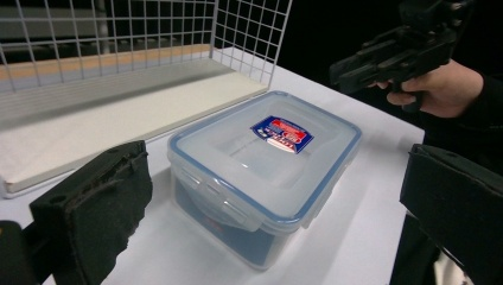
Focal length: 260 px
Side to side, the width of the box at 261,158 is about 12.6 cm.
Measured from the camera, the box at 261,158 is 21.1 cm away.
